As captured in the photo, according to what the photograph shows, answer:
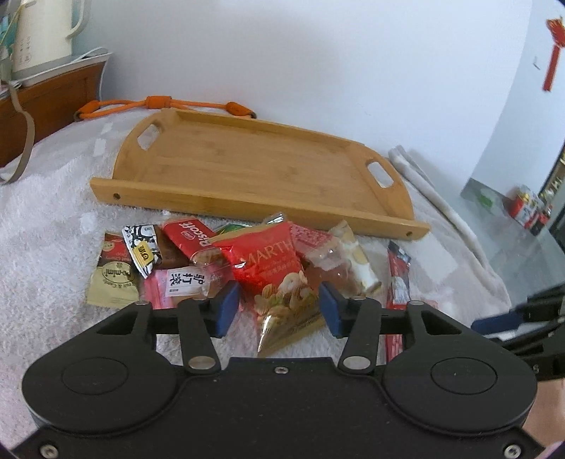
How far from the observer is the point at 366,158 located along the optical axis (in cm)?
41.8

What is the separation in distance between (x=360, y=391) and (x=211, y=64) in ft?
2.164

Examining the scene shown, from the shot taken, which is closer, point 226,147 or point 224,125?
point 226,147

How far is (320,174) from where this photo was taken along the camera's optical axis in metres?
0.359

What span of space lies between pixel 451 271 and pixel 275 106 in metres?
0.502

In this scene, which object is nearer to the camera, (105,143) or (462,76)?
(105,143)

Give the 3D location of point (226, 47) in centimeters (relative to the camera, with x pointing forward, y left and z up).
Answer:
(50.0, 12.8, 40.6)

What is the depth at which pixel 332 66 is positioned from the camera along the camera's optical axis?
0.501 metres

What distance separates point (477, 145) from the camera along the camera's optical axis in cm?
53.4

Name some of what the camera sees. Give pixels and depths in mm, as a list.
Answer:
- red nut bag (273,273): 167 mm
- empty tray (247,211): 246 mm

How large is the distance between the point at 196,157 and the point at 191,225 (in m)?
0.142

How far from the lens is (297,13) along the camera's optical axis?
436 millimetres

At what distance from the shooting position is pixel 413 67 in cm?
46.5

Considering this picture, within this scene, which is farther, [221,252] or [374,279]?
[374,279]

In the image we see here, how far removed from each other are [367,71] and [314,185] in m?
0.365

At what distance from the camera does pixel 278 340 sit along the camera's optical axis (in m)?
0.167

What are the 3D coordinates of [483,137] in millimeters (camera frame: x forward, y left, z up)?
(516, -531, 226)

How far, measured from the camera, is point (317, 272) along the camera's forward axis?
0.616 ft
